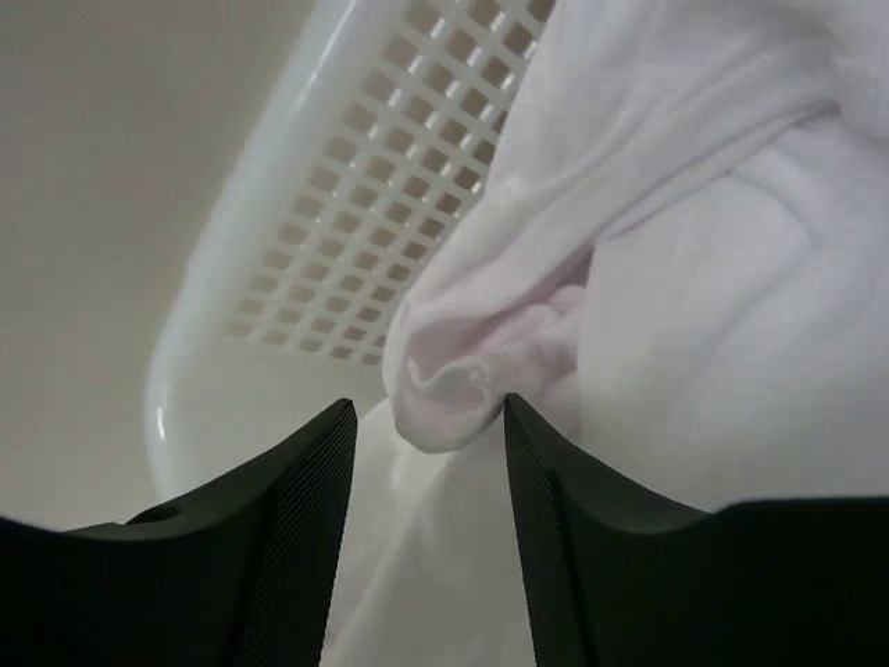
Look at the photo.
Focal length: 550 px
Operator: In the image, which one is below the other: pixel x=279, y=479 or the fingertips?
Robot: Pixel x=279, y=479
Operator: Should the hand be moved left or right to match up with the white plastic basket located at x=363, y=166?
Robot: Left
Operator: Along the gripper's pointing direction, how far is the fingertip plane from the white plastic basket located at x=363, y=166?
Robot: Around 5.6 centimetres
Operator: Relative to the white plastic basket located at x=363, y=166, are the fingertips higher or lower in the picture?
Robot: Lower
